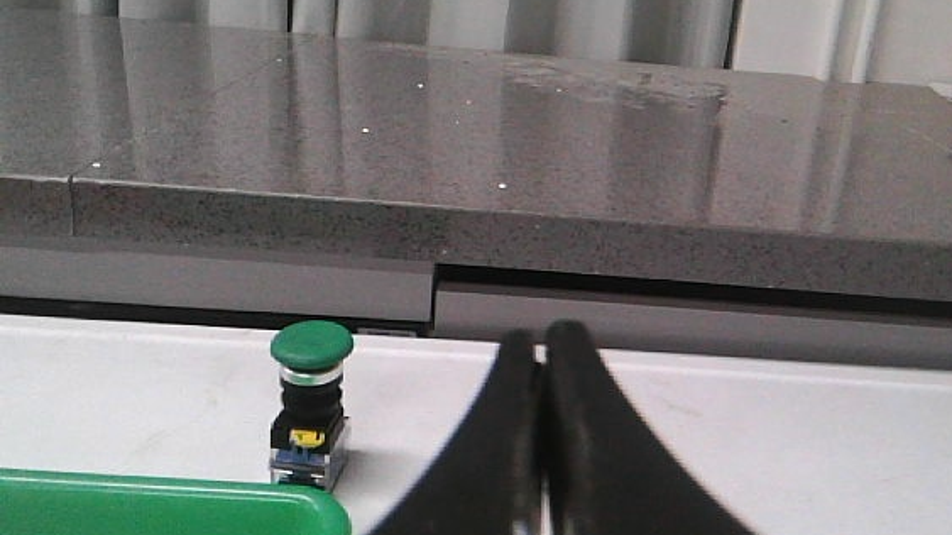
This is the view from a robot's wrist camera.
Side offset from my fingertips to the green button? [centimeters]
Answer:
Left 11.3 cm.
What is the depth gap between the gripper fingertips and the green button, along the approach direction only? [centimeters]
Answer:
24.0 cm.
